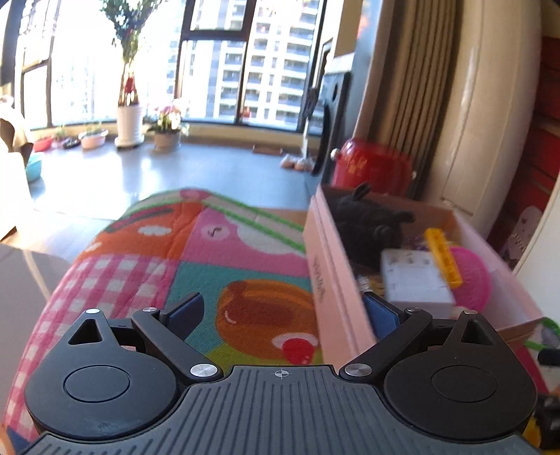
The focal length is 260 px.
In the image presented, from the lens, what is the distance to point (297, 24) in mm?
2007

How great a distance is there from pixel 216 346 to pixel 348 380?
13.3cm

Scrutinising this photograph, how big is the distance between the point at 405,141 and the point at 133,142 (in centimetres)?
234.3

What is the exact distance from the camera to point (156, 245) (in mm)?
244

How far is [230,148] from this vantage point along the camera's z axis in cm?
242.9

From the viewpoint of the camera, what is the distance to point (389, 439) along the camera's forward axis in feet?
0.118

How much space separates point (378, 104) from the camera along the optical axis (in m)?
0.855

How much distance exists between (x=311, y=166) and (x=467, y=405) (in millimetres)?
2090

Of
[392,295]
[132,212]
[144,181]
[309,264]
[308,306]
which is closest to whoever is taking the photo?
[392,295]

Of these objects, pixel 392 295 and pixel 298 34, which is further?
pixel 298 34

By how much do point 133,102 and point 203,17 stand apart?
44.12 inches

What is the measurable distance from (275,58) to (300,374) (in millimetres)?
2776

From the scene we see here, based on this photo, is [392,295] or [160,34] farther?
[160,34]

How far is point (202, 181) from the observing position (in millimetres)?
1758

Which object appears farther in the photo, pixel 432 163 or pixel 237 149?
pixel 237 149

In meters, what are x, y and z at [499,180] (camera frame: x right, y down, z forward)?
(0.735, -0.170, 0.638)

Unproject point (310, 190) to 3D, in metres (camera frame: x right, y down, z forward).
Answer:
(0.198, -0.265, 1.712)

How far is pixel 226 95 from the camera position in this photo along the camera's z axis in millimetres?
2401

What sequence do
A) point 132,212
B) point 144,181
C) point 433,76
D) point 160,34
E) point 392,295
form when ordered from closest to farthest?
1. point 392,295
2. point 132,212
3. point 433,76
4. point 144,181
5. point 160,34

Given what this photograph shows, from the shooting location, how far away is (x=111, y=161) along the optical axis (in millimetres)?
1855

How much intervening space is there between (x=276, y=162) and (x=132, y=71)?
5.604ft

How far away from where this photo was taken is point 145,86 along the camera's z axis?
6.868 ft

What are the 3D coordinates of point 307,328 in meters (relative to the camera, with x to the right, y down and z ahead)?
(0.021, 0.077, 0.195)
